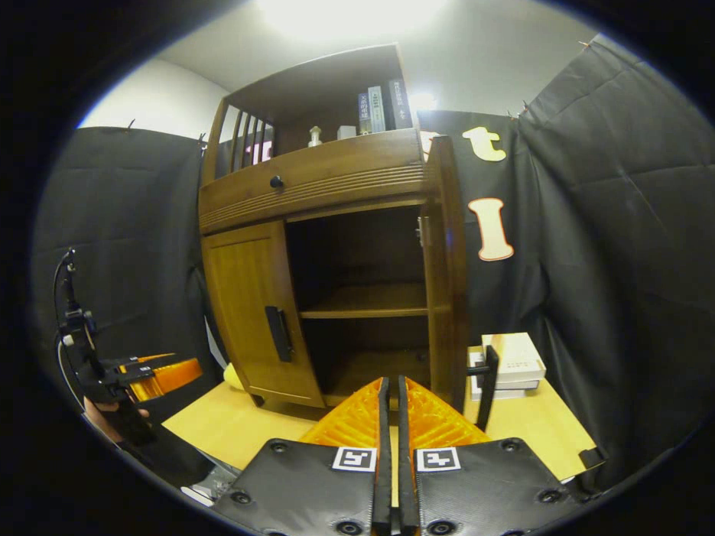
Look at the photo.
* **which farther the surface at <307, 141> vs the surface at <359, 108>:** surface at <307, 141>
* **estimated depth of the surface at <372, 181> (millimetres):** 409
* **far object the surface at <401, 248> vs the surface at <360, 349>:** surface at <360, 349>
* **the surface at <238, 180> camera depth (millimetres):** 487
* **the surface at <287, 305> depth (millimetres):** 499
